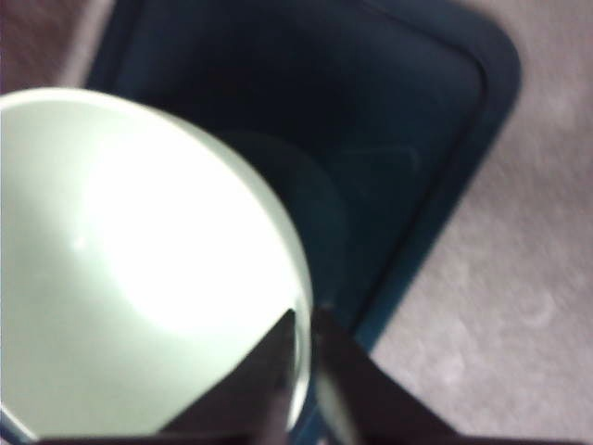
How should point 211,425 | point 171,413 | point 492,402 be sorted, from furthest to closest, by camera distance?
point 492,402 > point 171,413 > point 211,425

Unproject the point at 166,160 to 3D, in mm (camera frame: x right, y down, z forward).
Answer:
(-48, -21, 146)

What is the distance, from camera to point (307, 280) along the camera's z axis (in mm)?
127

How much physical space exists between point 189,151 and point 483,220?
0.375 ft

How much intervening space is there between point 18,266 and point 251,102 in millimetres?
106

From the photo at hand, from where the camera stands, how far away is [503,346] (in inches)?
6.72

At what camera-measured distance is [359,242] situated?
0.561 ft

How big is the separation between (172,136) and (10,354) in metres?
0.097

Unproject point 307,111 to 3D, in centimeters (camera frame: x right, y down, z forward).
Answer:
(0.1, -4.4, 16.8)

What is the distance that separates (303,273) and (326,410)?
0.130 ft

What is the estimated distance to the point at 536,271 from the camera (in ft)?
0.542

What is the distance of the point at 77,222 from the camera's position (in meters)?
0.160

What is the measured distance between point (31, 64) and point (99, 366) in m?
0.136

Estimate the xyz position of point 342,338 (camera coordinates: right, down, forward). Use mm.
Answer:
(9, 29, 103)

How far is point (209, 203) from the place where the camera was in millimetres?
153

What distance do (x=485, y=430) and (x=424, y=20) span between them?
0.165 m

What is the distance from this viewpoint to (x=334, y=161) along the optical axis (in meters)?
0.169

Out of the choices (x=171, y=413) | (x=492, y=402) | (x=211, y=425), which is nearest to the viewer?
(x=211, y=425)

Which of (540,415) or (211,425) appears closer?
(211,425)

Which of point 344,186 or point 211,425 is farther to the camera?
point 344,186

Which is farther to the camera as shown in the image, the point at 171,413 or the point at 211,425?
the point at 171,413

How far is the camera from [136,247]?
0.545 ft

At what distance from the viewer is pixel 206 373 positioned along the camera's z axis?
0.160 metres
